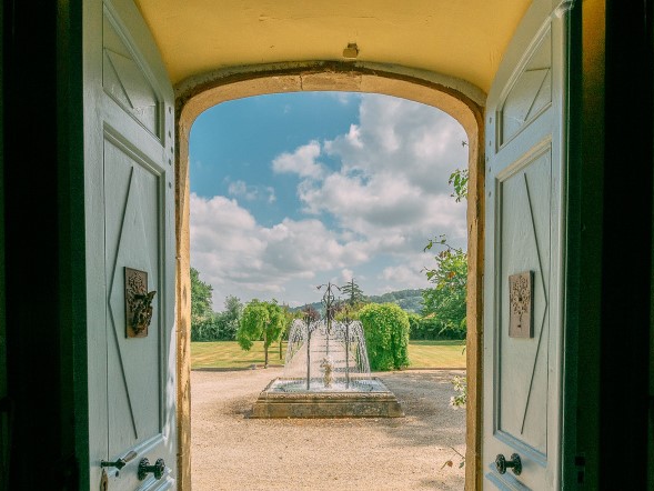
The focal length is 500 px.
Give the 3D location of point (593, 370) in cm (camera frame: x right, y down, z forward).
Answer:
(76, 36, 146)

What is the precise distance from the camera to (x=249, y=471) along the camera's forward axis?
565cm

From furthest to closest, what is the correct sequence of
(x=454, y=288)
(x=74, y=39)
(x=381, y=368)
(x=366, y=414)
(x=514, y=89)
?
(x=381, y=368)
(x=366, y=414)
(x=454, y=288)
(x=514, y=89)
(x=74, y=39)

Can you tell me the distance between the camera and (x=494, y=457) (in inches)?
93.5

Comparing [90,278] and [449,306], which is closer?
[90,278]

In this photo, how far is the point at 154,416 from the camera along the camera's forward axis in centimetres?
229

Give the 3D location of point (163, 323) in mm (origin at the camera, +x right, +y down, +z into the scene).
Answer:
(-790, 379, 2423)

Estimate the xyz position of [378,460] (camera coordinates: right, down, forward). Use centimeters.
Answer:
(60, 255, 601)

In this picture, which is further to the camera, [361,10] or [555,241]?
[361,10]

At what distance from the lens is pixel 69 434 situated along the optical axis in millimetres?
1333

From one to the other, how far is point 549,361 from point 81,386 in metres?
1.47

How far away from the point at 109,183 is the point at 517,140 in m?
1.68

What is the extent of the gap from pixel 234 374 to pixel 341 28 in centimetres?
1216

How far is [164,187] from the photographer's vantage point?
250 cm

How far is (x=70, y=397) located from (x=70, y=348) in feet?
0.42

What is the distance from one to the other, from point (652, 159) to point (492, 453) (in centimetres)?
157

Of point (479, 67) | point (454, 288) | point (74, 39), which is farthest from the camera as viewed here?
point (454, 288)

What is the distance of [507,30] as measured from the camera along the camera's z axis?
97.3 inches

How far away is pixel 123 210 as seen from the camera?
1.97 metres

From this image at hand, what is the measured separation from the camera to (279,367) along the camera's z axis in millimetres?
15394

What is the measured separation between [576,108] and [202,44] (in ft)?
6.32

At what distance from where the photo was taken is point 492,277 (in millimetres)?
2490
